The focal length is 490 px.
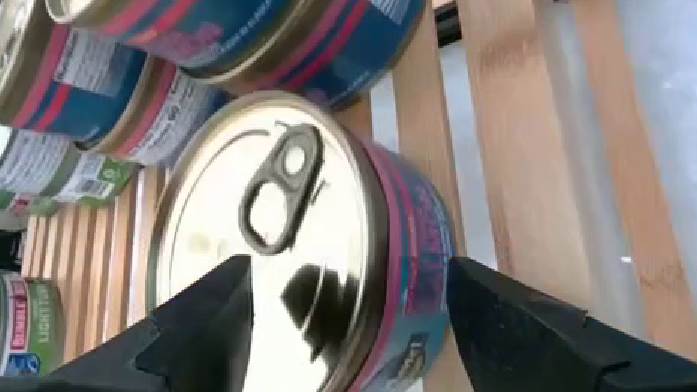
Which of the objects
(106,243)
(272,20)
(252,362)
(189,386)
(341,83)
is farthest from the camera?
(106,243)

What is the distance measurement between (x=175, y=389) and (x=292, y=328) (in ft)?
0.143

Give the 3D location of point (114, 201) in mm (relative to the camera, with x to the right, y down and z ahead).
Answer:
(-139, 3, 274)

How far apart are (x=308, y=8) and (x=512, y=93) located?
0.060m

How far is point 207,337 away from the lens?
2.77 inches

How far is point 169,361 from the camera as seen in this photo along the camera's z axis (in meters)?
0.060

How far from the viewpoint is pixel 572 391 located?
67 millimetres

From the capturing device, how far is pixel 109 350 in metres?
0.062

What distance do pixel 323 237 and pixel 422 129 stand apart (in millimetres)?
62

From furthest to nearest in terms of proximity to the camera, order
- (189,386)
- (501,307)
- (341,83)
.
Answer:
(341,83) > (501,307) > (189,386)

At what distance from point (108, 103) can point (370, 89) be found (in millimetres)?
104

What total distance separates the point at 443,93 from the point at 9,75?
0.151 m

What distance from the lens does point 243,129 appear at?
12.7 centimetres

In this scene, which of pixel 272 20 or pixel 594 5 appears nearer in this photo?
pixel 272 20

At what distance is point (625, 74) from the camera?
0.276 m

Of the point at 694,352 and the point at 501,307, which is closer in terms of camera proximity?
the point at 501,307

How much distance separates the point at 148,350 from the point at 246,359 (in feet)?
0.123

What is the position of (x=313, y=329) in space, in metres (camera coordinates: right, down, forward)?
(-0.007, 0.027, 0.099)

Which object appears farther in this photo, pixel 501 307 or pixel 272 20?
pixel 272 20

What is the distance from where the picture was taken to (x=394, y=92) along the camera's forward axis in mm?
158

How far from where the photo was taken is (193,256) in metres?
0.130

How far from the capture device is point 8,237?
2482mm

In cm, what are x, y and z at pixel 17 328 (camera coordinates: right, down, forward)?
(-19.2, 7.7, 26.3)
